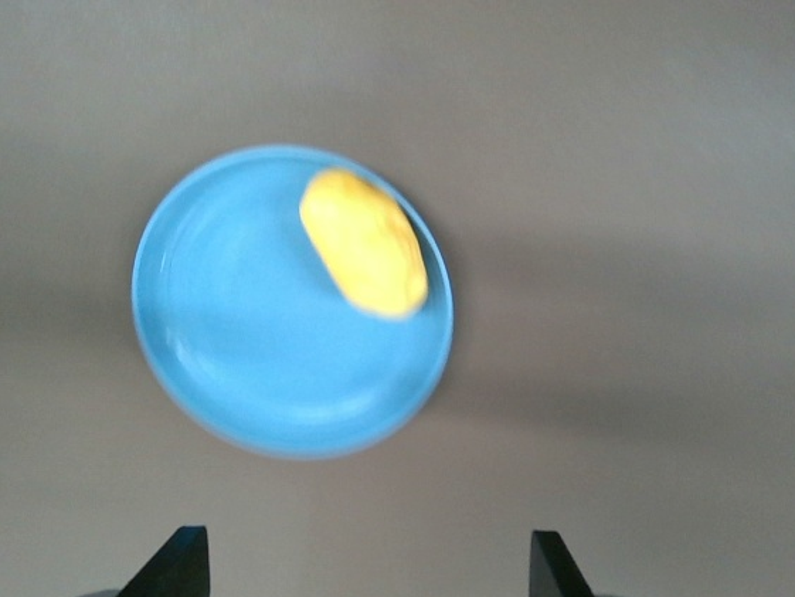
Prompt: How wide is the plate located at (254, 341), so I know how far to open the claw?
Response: 20.1 centimetres

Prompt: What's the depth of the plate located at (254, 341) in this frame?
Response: 36.7 centimetres

